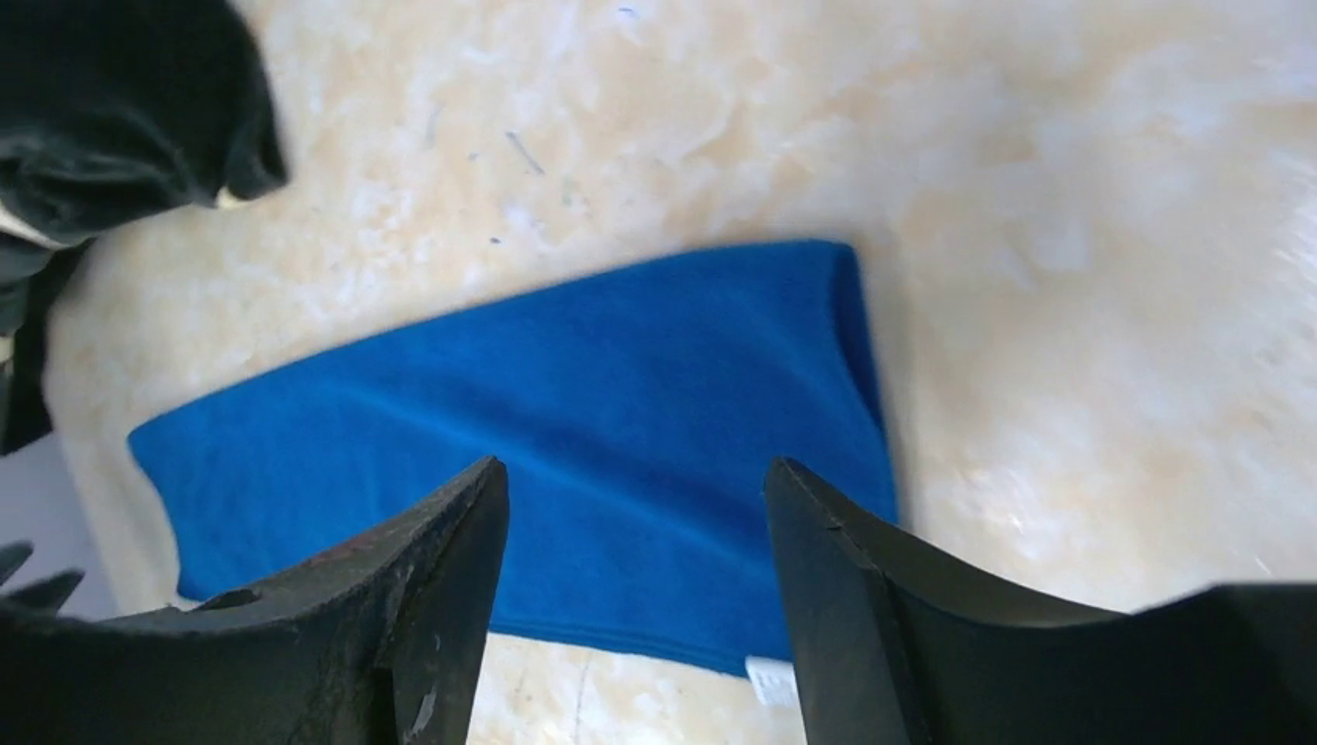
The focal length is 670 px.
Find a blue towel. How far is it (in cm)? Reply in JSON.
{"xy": [656, 373], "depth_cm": 24.3}
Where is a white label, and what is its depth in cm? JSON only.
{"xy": [771, 674], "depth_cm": 24.4}
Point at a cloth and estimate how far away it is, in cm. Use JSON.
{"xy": [138, 132], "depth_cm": 33.0}
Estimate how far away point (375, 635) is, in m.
0.076
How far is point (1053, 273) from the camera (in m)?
0.169
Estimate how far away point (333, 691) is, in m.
0.066
